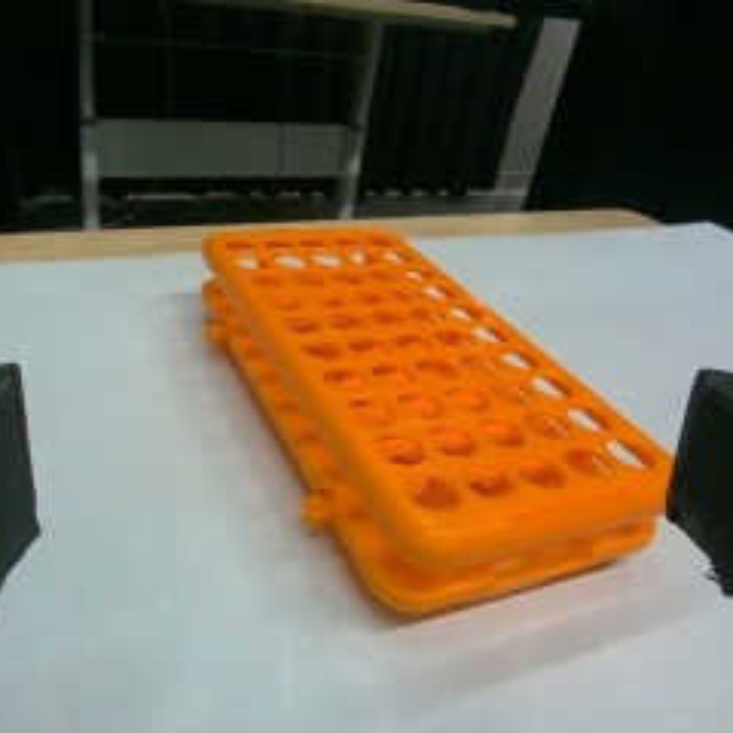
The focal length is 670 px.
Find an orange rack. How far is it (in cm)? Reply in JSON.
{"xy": [487, 481], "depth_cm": 23.5}
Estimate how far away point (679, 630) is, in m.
0.243
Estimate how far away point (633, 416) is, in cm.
36.3
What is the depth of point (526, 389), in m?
0.282
